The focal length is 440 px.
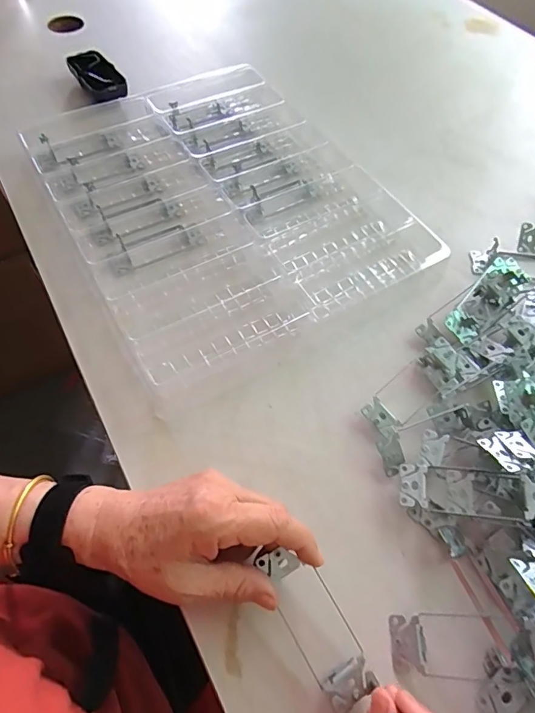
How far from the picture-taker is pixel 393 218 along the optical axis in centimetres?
50.1

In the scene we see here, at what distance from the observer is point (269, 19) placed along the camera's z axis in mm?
768

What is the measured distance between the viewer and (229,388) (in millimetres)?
397

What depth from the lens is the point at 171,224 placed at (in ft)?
1.652

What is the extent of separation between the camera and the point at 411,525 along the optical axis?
0.345 metres

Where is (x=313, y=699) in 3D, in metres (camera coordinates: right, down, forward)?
(0.030, 0.225, 0.287)

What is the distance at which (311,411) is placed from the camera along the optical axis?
1.283 feet

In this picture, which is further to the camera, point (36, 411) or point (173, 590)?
point (36, 411)

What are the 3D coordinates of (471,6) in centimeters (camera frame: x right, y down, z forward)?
(36.2, -62.3, 77.8)

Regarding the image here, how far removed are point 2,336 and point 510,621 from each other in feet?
3.331

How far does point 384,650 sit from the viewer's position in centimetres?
30.3

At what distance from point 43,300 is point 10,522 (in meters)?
0.762

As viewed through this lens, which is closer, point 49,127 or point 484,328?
point 484,328

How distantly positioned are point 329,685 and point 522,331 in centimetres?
33.1

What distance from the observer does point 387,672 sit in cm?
29.5

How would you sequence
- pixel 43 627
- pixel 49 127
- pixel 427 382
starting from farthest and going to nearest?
pixel 49 127
pixel 427 382
pixel 43 627

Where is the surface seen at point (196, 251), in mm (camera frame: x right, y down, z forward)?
(-78, -117, 485)

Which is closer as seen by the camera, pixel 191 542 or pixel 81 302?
pixel 191 542

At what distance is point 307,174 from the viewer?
0.549 metres

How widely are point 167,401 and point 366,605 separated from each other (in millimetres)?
227

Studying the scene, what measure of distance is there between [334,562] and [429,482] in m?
0.101

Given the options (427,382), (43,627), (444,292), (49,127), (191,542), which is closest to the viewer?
(191,542)

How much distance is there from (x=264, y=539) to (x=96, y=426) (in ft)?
3.026
